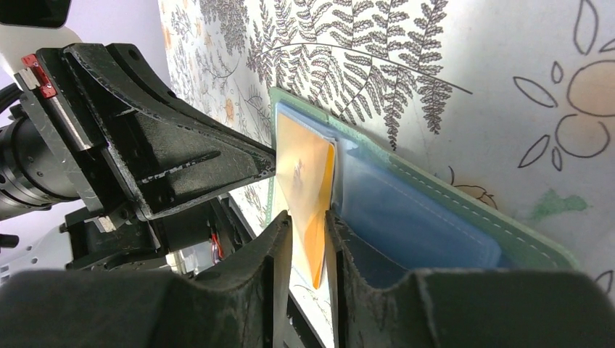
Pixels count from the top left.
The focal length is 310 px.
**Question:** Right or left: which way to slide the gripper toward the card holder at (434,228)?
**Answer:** Right.

